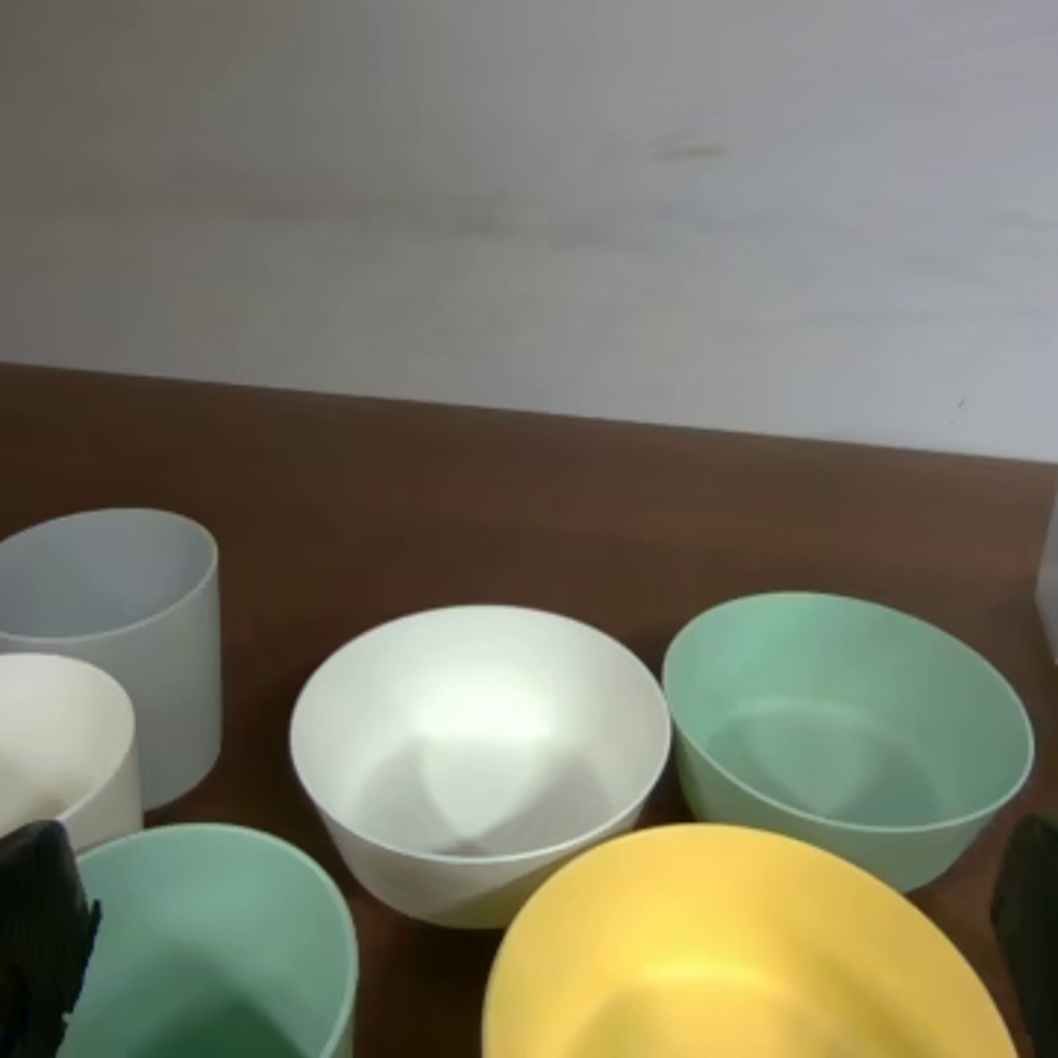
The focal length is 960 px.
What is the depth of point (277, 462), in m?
0.563
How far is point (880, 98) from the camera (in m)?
0.518
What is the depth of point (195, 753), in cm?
32.6
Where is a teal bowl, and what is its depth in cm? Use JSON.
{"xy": [853, 730], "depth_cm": 36.6}
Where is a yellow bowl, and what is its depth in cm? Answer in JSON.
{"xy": [709, 941], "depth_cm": 26.6}
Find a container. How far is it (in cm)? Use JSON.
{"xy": [480, 733], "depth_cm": 35.4}
